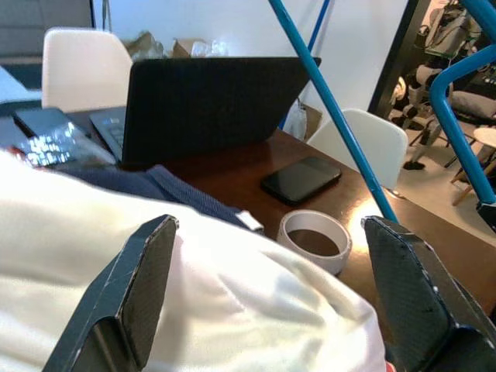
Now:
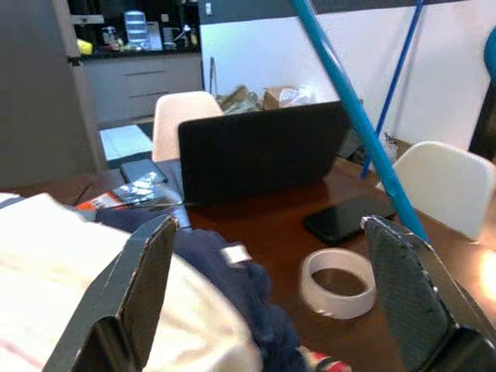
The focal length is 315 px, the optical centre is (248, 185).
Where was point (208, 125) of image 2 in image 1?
[168, 67]
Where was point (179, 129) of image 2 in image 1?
[132, 69]
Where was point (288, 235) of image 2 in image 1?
[250, 197]
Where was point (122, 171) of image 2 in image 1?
[17, 121]
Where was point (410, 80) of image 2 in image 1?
[322, 48]
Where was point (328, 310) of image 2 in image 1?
hidden
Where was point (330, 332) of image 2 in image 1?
hidden
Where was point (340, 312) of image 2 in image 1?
hidden
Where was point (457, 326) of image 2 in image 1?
on the gripper
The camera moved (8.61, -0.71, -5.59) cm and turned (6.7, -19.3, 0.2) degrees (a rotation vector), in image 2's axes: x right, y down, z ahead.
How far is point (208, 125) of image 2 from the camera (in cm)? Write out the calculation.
Match in image 1: (168, 67)
Lens distortion: small
With the camera's turn undone = (168, 67) rotated by (-6.7, 19.3, -0.2) degrees = (277, 110)
Parallax in x = 277 - 208 = 69 px
Pixels from centre = 277 - 248 = 29 px
Depth = (focal length · move right - pixels from centre · move ahead) / parallax = (315 · 8.61 - 29 · (-5.59)) / 69 = (2712.15 - (-162.11)) / 69 = 2874.26 / 69 = 41.7 cm
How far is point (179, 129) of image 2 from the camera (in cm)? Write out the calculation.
Match in image 1: (132, 69)
Lens distortion: small
With the camera's turn undone = (132, 69) rotated by (-6.7, 19.3, -0.2) degrees = (245, 115)
Parallax in x = 245 - 179 = 66 px
Pixels from centre = 245 - 248 = -3 px
Depth = (focal length · move right - pixels from centre · move ahead) / parallax = (315 · 8.61 - (-3) · (-5.59)) / 66 = (2712.15 - 16.77) / 66 = 2695.38 / 66 = 40.8 cm
